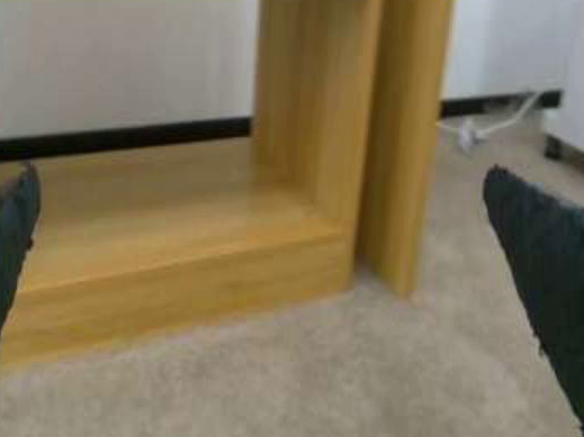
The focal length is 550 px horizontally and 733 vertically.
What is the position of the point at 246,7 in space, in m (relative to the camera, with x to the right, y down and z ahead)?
(-0.127, -0.431, 1.456)

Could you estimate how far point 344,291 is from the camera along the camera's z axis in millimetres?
988

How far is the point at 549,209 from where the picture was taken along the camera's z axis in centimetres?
11.1

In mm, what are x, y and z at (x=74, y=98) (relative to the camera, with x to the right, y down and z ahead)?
(-548, -227, 1302)

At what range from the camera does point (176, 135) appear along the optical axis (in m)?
1.465

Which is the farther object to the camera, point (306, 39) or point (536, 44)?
point (536, 44)

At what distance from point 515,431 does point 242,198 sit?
51.5cm

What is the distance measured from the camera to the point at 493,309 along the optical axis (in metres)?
0.991

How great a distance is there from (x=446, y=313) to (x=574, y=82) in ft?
2.888

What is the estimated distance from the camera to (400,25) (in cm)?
88.7

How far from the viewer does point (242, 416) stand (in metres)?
0.728

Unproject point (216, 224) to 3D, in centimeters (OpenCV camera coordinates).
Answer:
(-13.2, 0.7, 92.2)

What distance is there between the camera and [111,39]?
1.308 metres

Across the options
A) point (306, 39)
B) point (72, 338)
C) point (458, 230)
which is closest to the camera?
point (72, 338)

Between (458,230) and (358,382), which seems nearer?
(358,382)

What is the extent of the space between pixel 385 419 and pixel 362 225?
0.341 metres

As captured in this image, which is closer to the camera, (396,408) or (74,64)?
(396,408)

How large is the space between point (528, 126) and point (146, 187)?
141.2 cm

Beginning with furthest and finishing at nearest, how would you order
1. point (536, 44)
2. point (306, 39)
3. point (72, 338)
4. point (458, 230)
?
point (536, 44) > point (458, 230) > point (306, 39) > point (72, 338)

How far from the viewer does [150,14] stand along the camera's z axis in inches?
52.64

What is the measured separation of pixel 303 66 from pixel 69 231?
0.471 m

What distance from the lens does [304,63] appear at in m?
0.999

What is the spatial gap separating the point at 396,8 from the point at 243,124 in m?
0.739
